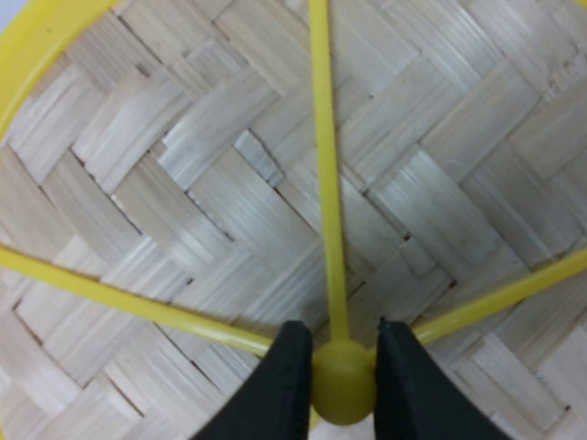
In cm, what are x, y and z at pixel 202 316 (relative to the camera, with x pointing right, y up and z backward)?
(-2.1, -2.2, -12.8)

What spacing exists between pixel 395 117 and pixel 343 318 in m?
0.05

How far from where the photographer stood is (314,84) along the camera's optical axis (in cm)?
12.4

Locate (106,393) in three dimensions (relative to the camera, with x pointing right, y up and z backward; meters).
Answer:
(-0.043, -0.040, -0.131)

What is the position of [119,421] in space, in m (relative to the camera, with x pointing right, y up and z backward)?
(-0.040, -0.046, -0.130)

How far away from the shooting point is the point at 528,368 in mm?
125

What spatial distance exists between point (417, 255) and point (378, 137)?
2.9 centimetres

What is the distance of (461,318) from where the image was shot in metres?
0.12

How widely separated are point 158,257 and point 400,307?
56 mm

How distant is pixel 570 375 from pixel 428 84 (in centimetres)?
7.5

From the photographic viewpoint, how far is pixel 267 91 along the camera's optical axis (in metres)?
0.12

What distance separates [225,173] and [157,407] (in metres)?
0.06

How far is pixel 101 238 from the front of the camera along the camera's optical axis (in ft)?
0.43

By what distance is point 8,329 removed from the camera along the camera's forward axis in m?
0.14

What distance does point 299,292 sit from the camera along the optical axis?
0.408 feet

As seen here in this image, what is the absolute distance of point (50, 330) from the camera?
133 millimetres

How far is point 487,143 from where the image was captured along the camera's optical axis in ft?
0.40

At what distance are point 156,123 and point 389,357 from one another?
0.238ft
